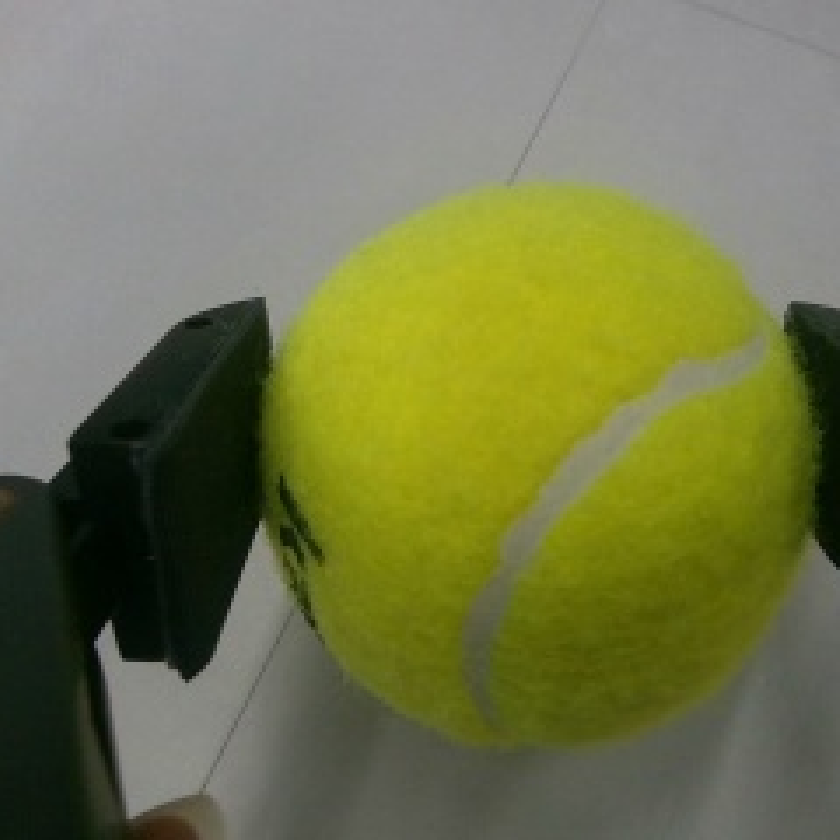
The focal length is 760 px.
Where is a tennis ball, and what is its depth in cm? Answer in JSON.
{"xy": [540, 442], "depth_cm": 6.8}
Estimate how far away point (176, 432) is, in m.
0.076
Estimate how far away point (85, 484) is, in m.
0.074
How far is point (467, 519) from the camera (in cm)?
6.9
